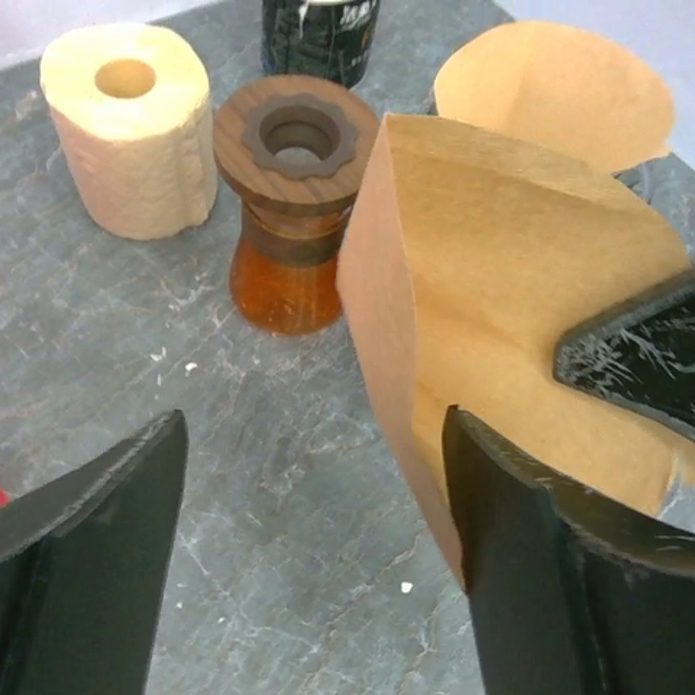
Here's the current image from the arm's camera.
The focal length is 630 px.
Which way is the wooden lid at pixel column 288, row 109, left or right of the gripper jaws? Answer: Confirmed: left.
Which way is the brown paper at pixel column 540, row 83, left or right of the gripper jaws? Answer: Confirmed: right.
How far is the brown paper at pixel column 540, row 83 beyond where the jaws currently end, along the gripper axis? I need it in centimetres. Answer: 21.4 centimetres from the fingertips.
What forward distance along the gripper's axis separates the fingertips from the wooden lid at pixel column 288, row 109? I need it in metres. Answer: Close to 0.260 metres.
